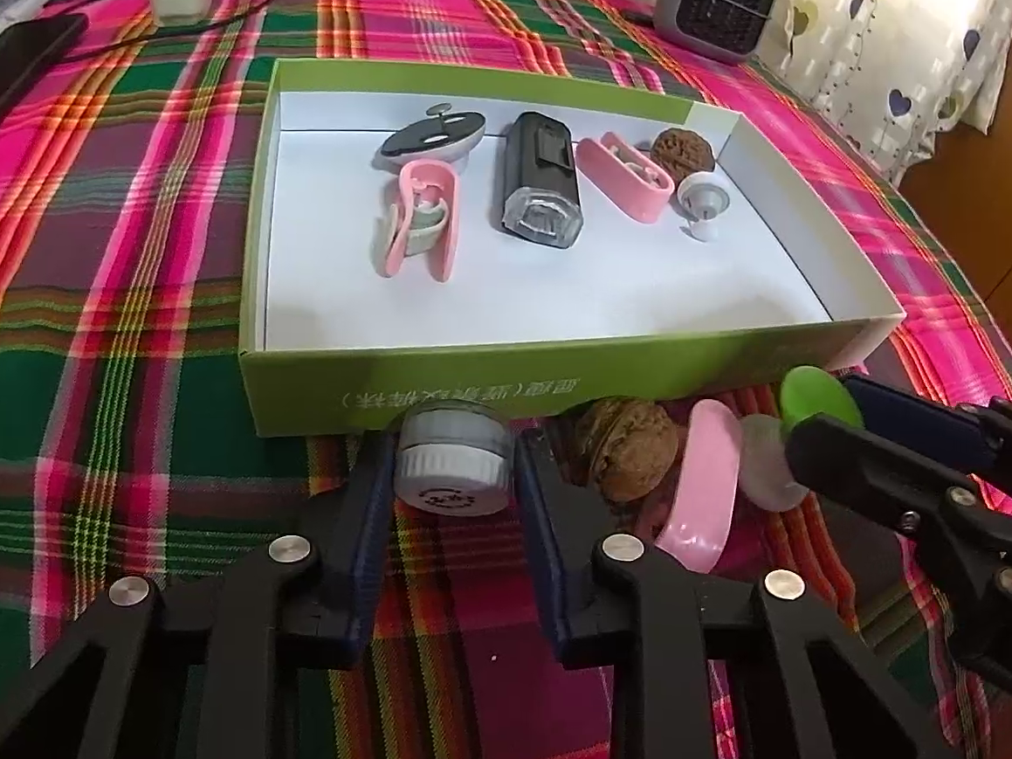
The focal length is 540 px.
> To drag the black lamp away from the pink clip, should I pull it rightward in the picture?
no
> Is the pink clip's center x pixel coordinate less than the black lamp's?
no
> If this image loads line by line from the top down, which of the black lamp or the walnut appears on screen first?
the black lamp
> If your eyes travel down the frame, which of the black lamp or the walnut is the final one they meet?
the walnut
